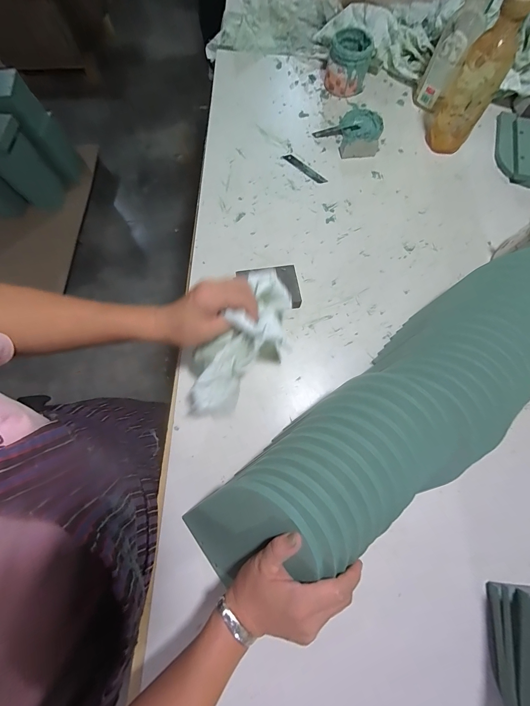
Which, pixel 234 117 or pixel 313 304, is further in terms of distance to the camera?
pixel 234 117

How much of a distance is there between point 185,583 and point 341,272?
1.717ft

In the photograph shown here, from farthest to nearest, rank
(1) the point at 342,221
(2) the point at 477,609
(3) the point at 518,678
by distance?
(1) the point at 342,221
(2) the point at 477,609
(3) the point at 518,678

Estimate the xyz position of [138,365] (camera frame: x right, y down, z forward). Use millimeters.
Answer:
(-587, 57, 1347)

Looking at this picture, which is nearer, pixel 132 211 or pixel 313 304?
pixel 313 304

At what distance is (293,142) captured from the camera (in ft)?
1.935

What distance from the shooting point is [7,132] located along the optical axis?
1.153 metres

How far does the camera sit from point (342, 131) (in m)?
0.586

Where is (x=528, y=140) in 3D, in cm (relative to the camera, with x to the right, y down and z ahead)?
(52.1, -41.9, 57.1)

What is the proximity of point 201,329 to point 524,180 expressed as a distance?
690 mm

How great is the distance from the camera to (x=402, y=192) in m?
0.560

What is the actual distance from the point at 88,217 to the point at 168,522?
65.89 inches

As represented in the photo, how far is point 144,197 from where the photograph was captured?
5.277ft

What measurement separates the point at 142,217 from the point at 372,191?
4.611ft

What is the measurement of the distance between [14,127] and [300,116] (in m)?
1.295

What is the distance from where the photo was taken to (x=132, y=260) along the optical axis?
1553 millimetres

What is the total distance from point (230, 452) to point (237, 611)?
6.99 inches

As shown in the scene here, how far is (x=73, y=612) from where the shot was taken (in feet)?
0.648

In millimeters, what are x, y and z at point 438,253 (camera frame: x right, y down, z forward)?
(314, -180, 522)

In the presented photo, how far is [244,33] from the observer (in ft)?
2.083

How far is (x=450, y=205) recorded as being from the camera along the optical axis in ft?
1.824

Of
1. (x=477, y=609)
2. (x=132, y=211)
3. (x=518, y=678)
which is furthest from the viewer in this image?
(x=132, y=211)
